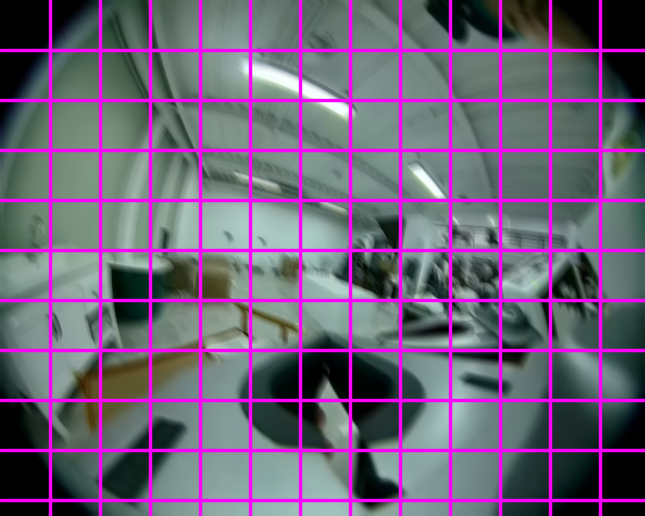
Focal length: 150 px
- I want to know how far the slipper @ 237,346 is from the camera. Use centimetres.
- Roughly 50 cm
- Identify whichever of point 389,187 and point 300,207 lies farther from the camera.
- Point 300,207
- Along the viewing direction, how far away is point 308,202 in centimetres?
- Roughly 522 cm
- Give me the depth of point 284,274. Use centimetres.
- Roughly 464 cm
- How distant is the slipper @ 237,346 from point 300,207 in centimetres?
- Roughly 509 cm
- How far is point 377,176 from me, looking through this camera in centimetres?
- Roughly 274 cm
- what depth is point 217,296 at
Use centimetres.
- Roughly 214 cm
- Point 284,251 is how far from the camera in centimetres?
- Roughly 525 cm
